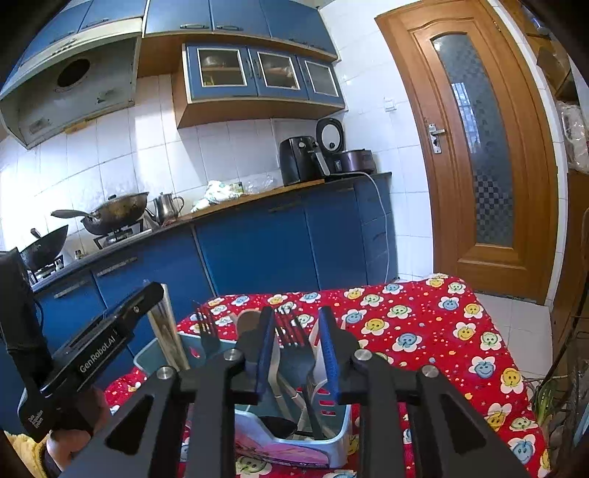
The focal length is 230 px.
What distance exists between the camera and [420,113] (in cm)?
98.7

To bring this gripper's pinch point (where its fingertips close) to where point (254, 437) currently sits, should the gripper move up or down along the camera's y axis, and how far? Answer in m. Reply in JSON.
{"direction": "down", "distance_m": 0.092}

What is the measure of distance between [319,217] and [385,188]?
2.115 feet

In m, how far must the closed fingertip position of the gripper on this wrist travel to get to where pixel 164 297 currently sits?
0.153

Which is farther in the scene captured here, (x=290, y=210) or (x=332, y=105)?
(x=332, y=105)

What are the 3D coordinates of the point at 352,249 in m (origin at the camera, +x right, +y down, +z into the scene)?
(0.307, -0.032, 1.195)

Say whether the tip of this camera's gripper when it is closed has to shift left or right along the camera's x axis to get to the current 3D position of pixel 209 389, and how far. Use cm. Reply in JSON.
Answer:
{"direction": "left", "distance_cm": 2.9}

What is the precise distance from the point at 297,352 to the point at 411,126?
4.778ft

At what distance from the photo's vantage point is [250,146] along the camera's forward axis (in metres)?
1.294

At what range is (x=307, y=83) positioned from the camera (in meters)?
1.123

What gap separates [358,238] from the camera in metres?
1.219

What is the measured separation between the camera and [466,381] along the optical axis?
16.0 centimetres

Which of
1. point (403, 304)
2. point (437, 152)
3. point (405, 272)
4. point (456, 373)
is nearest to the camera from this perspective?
point (456, 373)

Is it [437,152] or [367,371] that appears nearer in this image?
[367,371]

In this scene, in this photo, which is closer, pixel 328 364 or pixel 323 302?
pixel 328 364

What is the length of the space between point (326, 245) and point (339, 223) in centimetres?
13.8

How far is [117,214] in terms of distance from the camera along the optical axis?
0.633 metres

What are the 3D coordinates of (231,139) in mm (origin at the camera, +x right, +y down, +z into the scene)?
(-389, -707, 1210)

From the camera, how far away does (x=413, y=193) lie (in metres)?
1.274

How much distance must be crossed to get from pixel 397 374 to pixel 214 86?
1.205m

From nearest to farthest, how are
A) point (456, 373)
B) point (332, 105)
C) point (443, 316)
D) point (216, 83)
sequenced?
point (456, 373) → point (443, 316) → point (216, 83) → point (332, 105)

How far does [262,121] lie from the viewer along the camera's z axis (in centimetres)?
130.7

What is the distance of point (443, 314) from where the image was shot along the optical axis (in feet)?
0.918

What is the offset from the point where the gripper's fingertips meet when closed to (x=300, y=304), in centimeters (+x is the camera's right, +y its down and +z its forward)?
(0.9, 5.7, 29.4)

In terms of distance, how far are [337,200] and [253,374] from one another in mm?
1087

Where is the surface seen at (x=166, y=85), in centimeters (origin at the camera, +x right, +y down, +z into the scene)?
(-76.4, -101.3, 88.8)

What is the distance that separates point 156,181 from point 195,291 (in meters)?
0.705
